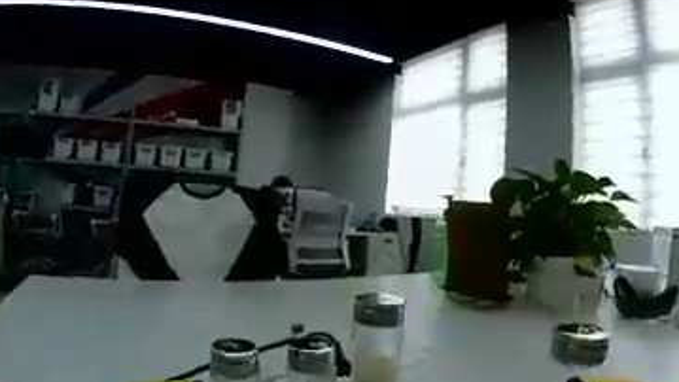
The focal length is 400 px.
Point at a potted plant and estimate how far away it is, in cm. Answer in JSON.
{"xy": [562, 218], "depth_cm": 89.6}
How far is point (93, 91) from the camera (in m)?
3.952
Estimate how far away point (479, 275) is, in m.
1.035
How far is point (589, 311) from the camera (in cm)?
87.3
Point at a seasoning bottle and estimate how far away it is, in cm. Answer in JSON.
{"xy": [379, 316], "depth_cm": 40.0}
